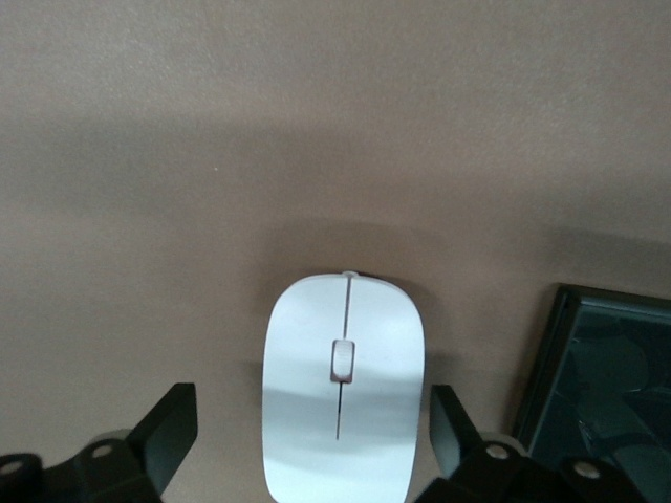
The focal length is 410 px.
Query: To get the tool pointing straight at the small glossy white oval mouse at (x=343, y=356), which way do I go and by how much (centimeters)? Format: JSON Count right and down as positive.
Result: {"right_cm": 1.2, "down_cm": -3.1}
